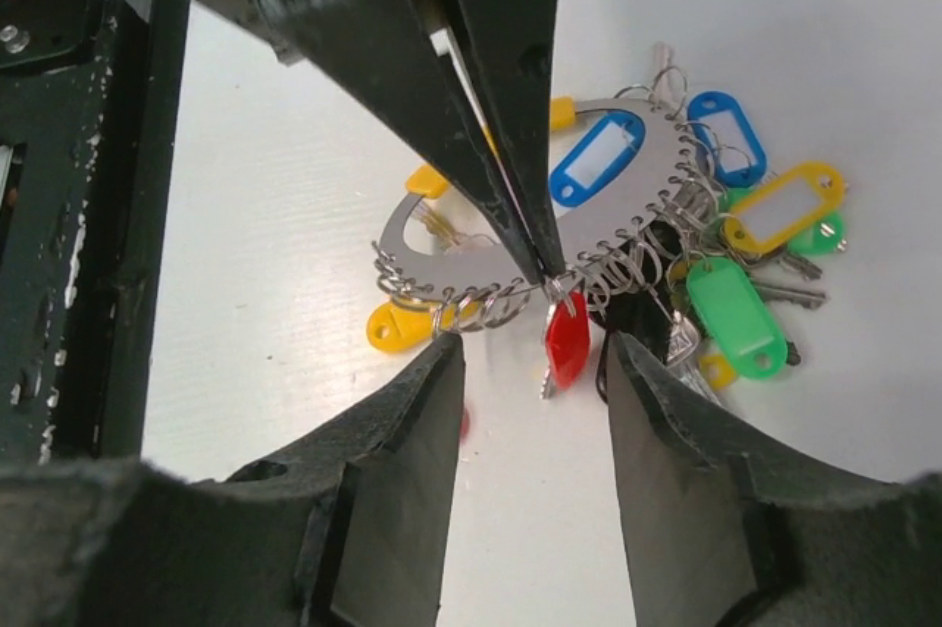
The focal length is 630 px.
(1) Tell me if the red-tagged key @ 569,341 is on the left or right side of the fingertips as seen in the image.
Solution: Right.
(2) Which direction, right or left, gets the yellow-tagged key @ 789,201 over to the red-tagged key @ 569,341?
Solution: Left.
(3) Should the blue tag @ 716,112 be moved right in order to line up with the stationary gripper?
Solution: No.
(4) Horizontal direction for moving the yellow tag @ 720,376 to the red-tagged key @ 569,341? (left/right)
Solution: Left.
